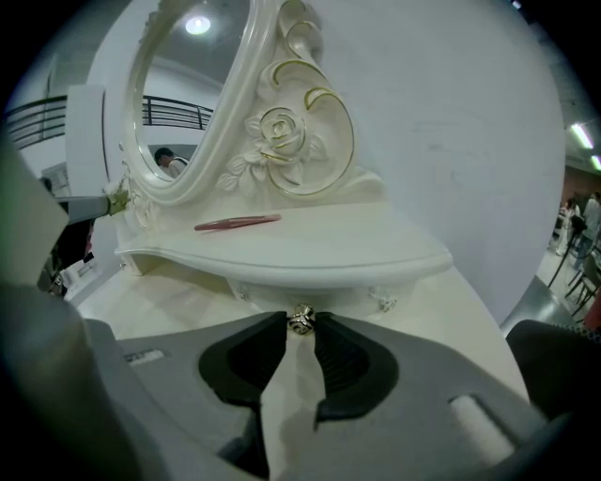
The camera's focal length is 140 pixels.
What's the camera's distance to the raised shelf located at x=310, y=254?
Depth: 0.09 m.
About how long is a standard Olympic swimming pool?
An Olympic swimming pool is 50 metres long.
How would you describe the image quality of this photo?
Slightly soft, with fisheye distortion and dark corners
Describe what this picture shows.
A fisheye view shows a gripper with black fingertips at a small metallic knob on an ornate white vanity with a mirror, with a reddish pen-like object lying on its shelf.
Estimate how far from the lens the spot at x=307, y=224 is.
It's roughly 0.14 m from the lens.
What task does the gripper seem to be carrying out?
Gripping a small drawer knob
